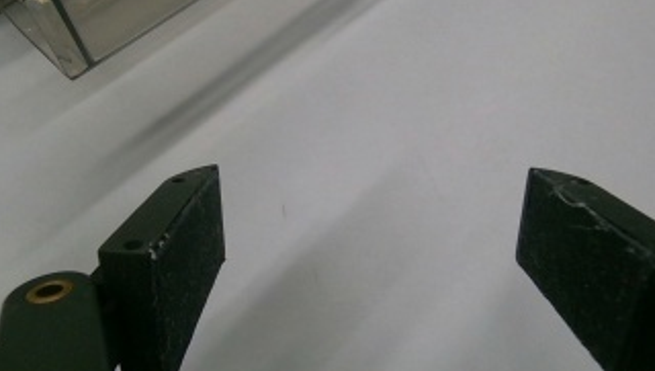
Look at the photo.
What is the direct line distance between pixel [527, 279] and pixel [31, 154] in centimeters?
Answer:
17.0 cm
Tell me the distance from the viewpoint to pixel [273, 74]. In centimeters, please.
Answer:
17.2 cm
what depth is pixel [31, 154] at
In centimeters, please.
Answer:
14.9 cm
